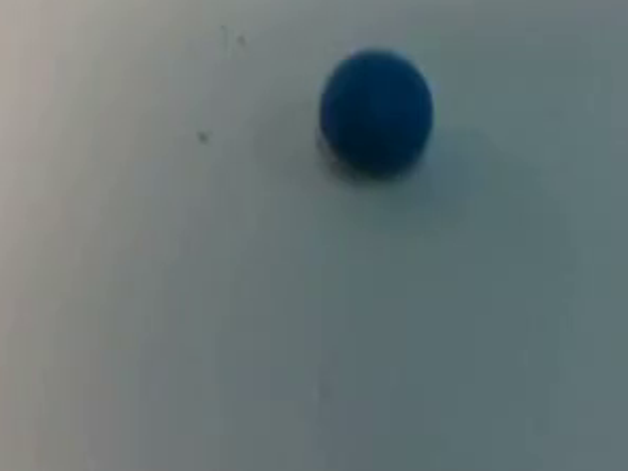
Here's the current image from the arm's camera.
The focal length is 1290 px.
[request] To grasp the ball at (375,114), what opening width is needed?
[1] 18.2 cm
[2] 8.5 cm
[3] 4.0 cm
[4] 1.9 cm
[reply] 3
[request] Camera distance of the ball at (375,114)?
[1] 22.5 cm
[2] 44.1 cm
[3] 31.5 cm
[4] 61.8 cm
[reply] 2
